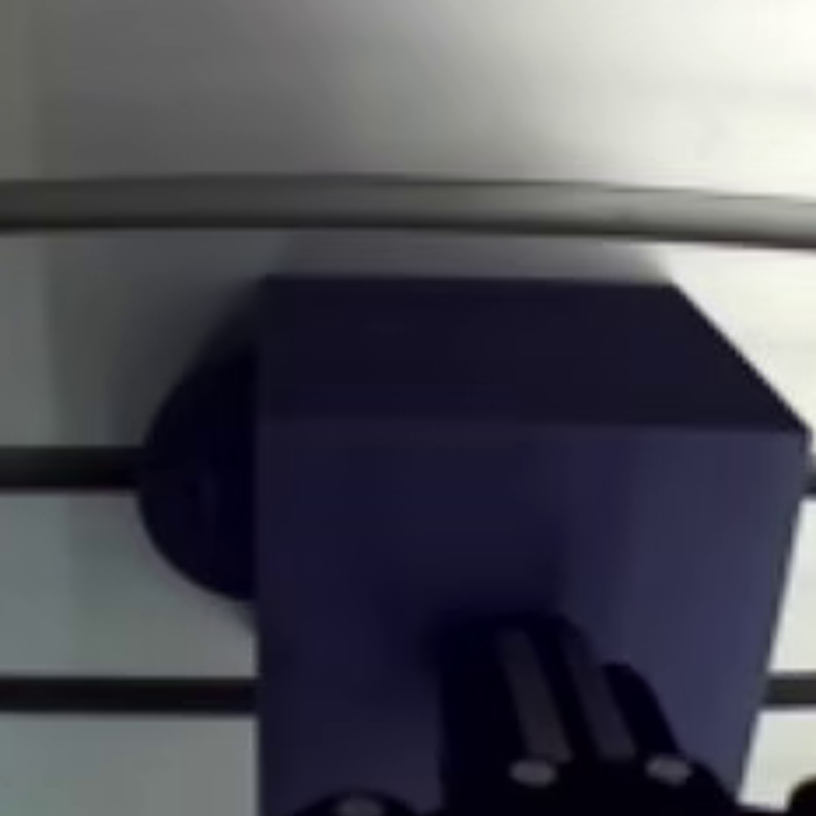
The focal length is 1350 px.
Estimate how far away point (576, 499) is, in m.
0.176
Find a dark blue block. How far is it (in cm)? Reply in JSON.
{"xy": [534, 453], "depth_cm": 17.3}
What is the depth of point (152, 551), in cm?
25.5
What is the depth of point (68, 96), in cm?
21.6
